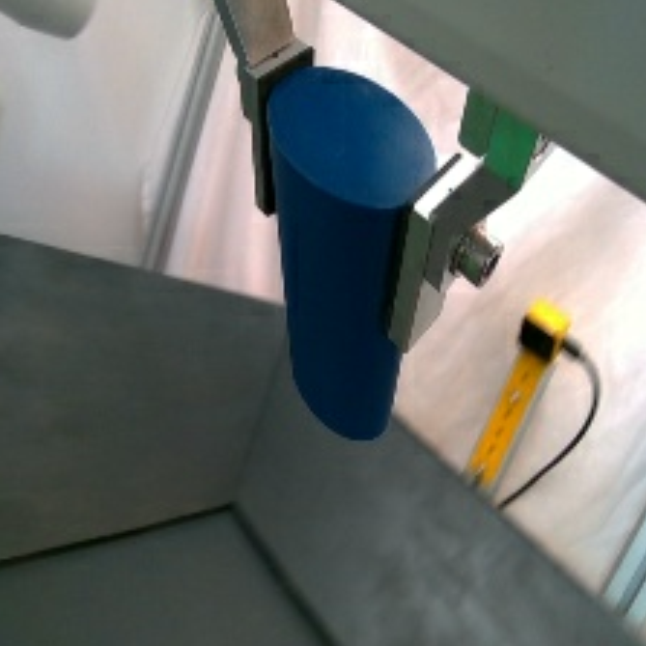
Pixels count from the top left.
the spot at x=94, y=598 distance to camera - 36.5 centimeters
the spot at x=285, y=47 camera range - 13.4 centimeters
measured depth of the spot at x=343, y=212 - 11.4 centimeters
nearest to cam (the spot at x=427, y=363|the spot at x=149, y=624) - the spot at x=149, y=624
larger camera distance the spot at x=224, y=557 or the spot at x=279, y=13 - the spot at x=224, y=557
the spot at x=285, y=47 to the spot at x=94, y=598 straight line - 37.3 centimeters
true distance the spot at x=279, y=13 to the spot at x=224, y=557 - 44.1 centimeters
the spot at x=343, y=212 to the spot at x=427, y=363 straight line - 55.8 centimeters
